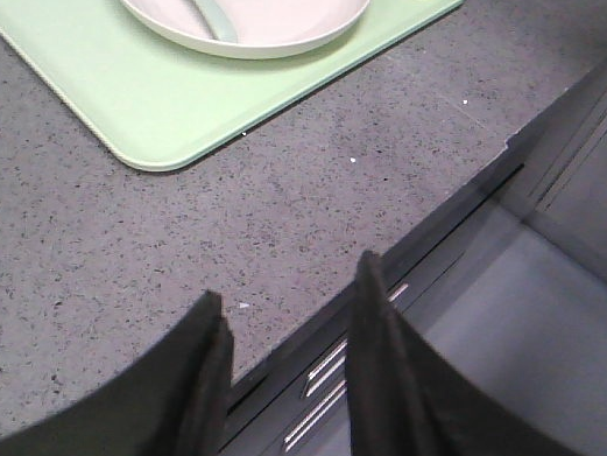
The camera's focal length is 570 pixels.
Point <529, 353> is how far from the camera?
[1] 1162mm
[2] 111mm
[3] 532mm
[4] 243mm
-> [1] 1162mm
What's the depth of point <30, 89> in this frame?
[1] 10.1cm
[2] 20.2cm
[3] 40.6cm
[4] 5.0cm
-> [3] 40.6cm
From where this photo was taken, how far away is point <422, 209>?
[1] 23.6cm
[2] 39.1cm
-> [2] 39.1cm
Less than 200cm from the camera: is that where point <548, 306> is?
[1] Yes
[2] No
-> [1] Yes
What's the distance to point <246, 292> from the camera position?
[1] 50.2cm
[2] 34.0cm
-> [2] 34.0cm
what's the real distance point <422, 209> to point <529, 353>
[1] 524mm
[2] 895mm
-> [2] 895mm
